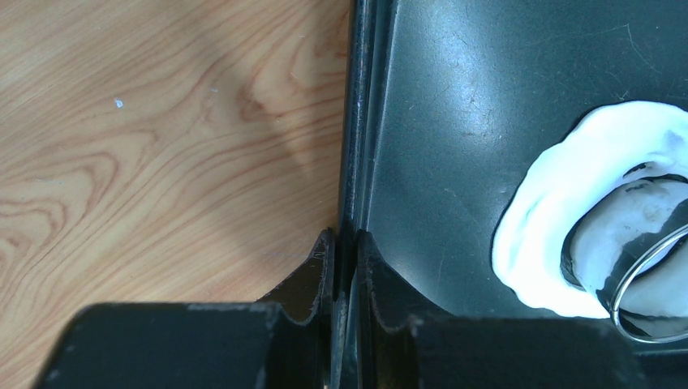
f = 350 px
Relative to the end effector, the black tray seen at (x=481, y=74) falls on the right.
The gripper's remaining advance to be level with the black tray is 0.033 meters.
